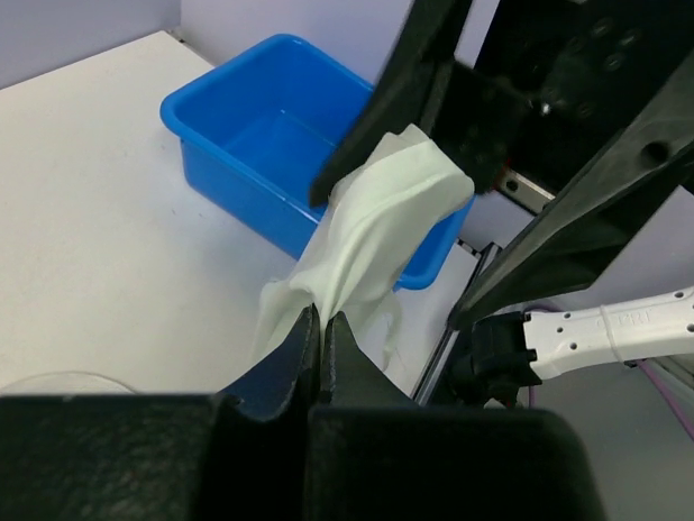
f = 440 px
Question: Determine whether the spot at x=53, y=108 is positioned farther from the camera than the spot at x=383, y=392.
Answer: yes

Question: The spot at x=45, y=191 — depth? [inches] Tell me briefly.
Answer: Close to 21.4 inches.

Question: Tell me the distance from the viewpoint to the spot at x=9, y=401. [inches] Tell me briefly.
Answer: I'd estimate 1.3 inches.

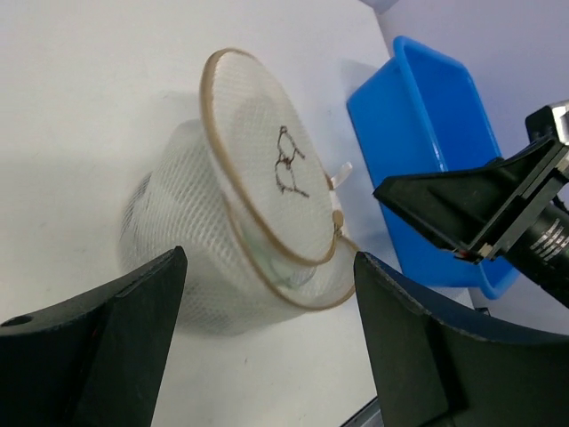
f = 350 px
Question: Determine whether the spot at x=120, y=219 is positioned farther from the camera than the spot at x=56, y=352.
Answer: yes

Question: The spot at x=511, y=150 — depth? [inches] Tell me briefly.
Answer: Close to 26.1 inches.

Question: Tell me the distance from the viewpoint to the spot at x=102, y=390. [inches] Tell me briefly.
Answer: I'd estimate 3.2 inches.

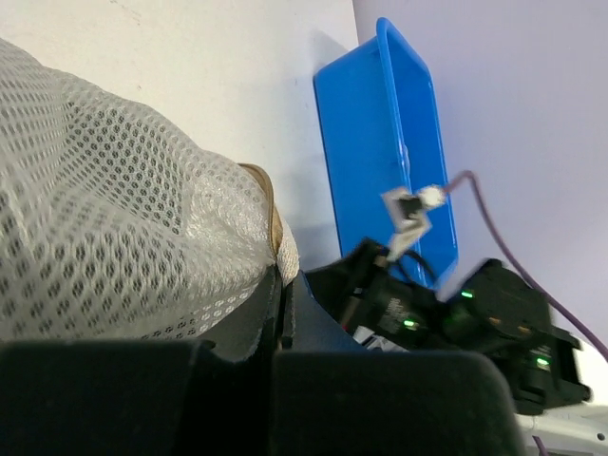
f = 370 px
Question: Determine whether the spot at x=539, y=372 is positioned farther from the camera than the spot at x=599, y=111.
Answer: no

Question: The spot at x=30, y=161 — depth? [inches] Tell me briefly.
Answer: Close to 4.5 inches.

Question: Tell me the distance from the viewpoint to the spot at x=149, y=159. [inches] Tell me briefly.
Answer: I'd estimate 6.2 inches.

